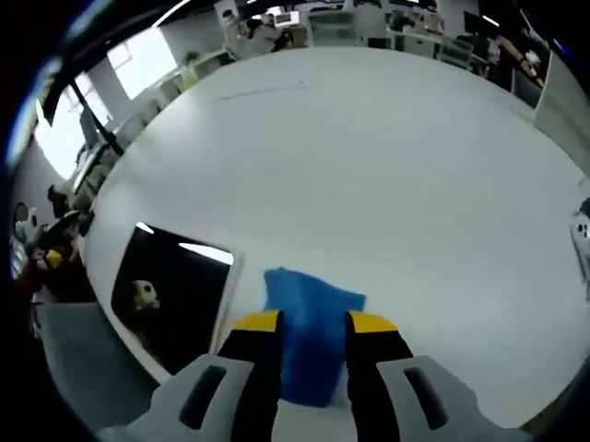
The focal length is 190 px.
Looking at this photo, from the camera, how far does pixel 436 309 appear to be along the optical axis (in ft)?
0.416

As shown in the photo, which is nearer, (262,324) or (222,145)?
(262,324)

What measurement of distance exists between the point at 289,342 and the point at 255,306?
51 millimetres

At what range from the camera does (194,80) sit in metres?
2.467

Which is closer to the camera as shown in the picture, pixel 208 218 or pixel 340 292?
pixel 340 292

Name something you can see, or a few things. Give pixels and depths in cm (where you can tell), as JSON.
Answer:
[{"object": "cleaning cloth", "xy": [310, 345], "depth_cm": 11.7}, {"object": "mirror", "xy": [176, 296]}, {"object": "white tabletop", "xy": [388, 166], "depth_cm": 20.8}]

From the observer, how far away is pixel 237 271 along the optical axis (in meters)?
0.173

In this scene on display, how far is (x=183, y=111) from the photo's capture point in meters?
0.468

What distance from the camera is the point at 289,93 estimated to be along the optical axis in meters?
0.352

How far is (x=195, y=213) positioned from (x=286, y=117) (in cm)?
21.4

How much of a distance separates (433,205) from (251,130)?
0.962ft

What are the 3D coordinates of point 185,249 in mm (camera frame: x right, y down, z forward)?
(-138, 27, 192)

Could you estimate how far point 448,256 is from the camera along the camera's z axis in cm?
14.6

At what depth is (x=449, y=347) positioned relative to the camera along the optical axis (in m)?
0.107

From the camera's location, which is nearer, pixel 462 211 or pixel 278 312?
pixel 278 312

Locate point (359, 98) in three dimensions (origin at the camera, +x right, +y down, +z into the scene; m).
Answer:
(0.100, -0.238, 0.300)

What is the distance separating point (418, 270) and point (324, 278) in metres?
0.083

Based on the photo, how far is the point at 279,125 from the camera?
28.3cm
